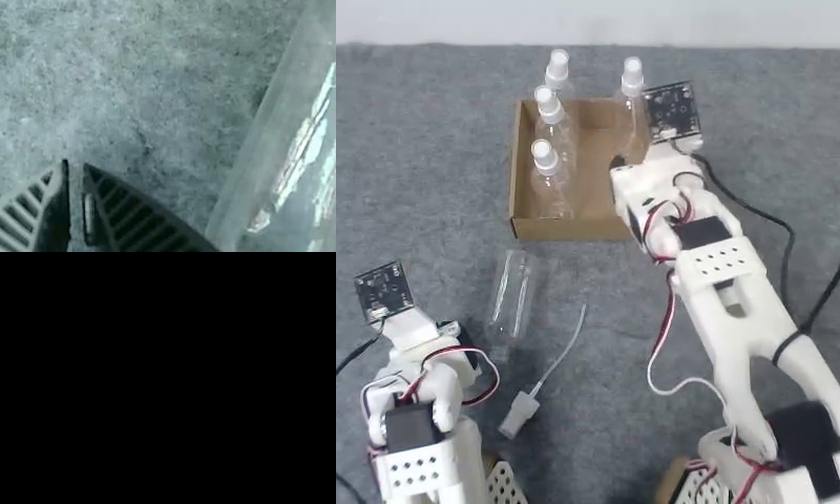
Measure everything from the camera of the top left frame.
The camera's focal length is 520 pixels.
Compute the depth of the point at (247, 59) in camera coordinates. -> 174 mm
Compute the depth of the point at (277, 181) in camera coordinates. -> 158 mm
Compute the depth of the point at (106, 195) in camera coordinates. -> 116 mm
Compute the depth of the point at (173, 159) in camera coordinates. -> 164 mm
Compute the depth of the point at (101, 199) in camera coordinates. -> 113 mm
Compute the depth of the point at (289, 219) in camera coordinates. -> 153 mm
